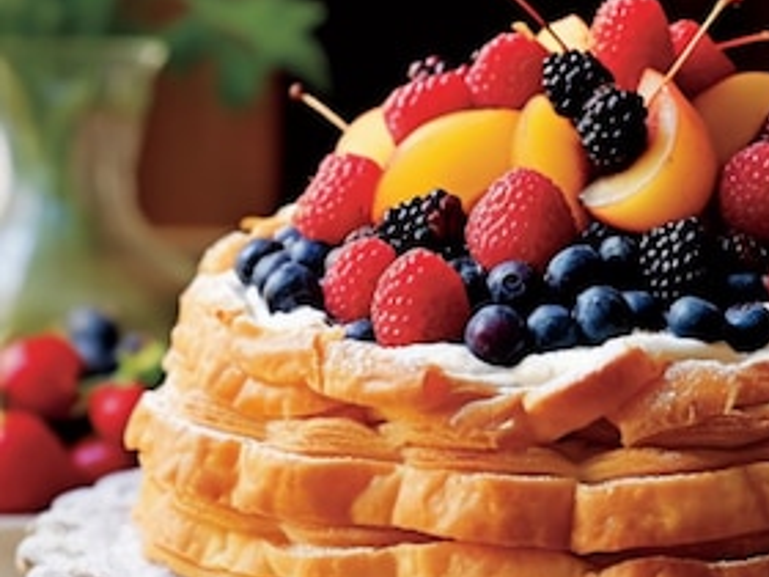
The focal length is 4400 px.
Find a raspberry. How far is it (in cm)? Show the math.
Position in the image: (520, 221)
Edges: (465, 243), (567, 201)
Size in the image = √((567 − 465)² + (243 − 201)²) = 110 px
Physical size ≈ 2.6 cm
Distance from the camera = focal length × physical size ÷ size in the image = 4400 × 2.6 ÷ 110 = 104.0 cm
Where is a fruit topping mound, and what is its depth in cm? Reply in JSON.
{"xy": [597, 201], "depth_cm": 106.4}
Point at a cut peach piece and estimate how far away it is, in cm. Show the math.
Position in the image: (660, 166)
Edges: (627, 232), (690, 103)
Size in the image = √((690 − 627)² + (232 − 103)²) = 144 px
Physical size ≈ 3.5 cm
Distance from the camera = focal length × physical size ÷ size in the image = 4400 × 3.5 ÷ 144 = 106.9 cm
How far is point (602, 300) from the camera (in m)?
1.029
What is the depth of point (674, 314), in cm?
103.2
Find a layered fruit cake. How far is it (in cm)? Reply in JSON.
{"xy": [600, 366], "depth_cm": 101.2}
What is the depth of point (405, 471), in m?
1.030
